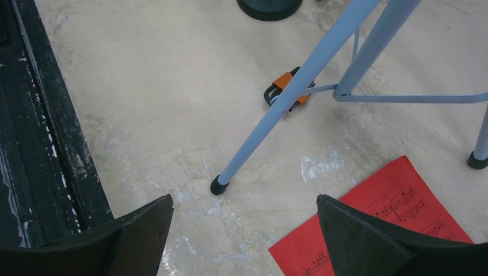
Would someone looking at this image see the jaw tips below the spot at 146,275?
no
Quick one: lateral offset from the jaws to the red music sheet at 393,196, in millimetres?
right by 185 millimetres
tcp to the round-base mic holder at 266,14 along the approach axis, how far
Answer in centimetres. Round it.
33 centimetres
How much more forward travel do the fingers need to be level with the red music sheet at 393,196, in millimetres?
96 millimetres
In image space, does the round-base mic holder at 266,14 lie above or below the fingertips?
above
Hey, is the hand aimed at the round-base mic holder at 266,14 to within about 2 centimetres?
no
